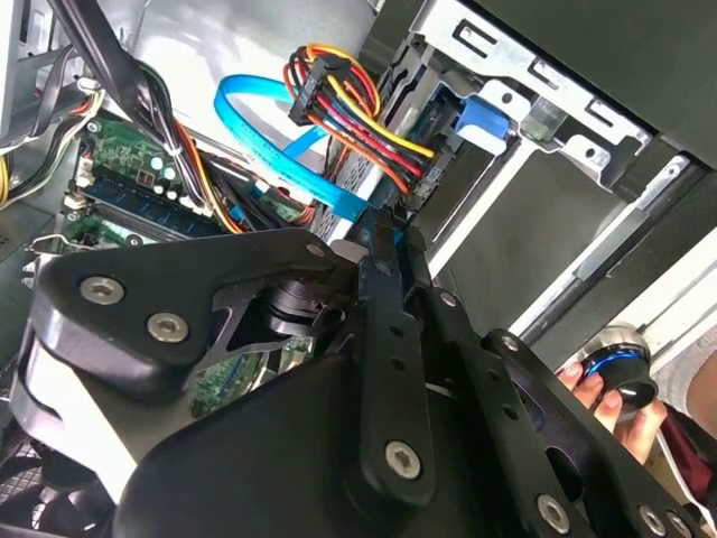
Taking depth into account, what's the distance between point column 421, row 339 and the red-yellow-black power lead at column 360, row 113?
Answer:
0.076 m
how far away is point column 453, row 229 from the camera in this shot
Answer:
0.169 m
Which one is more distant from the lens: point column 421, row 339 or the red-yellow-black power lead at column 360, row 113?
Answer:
the red-yellow-black power lead at column 360, row 113
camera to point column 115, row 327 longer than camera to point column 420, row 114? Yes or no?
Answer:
no
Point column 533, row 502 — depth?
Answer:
0.066 m
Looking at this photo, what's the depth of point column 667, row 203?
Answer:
0.144 m
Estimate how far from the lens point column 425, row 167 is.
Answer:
0.148 m
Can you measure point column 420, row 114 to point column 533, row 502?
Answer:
0.124 m
